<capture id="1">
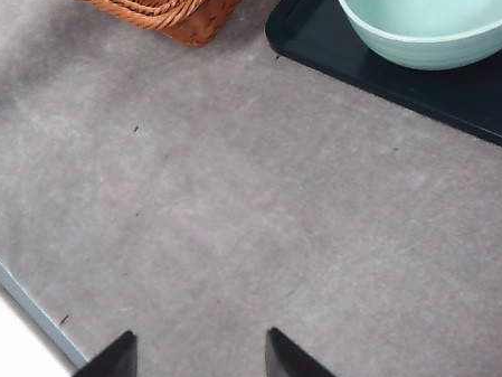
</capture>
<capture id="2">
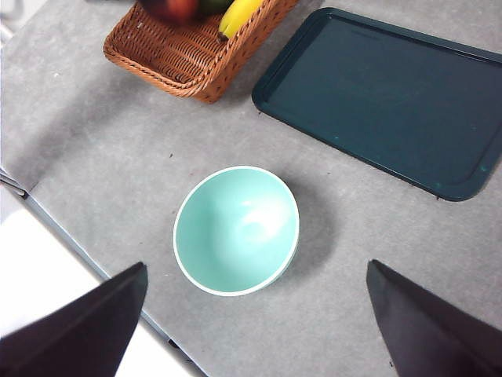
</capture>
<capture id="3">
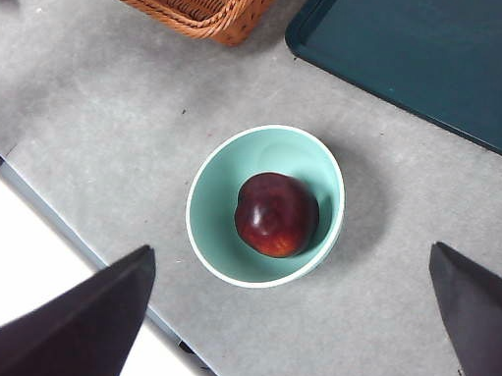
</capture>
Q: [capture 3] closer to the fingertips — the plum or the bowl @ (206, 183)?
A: The plum.
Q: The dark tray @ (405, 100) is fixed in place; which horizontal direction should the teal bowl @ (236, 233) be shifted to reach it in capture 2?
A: Right.
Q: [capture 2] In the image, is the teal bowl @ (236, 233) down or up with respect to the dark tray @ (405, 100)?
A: Down.
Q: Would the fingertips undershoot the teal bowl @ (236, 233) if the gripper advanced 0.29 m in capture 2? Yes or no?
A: No.
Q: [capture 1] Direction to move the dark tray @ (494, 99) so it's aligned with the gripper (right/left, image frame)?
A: Left.
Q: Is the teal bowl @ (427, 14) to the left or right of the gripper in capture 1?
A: Right.
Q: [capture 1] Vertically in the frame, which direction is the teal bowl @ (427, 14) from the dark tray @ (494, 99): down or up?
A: Up.
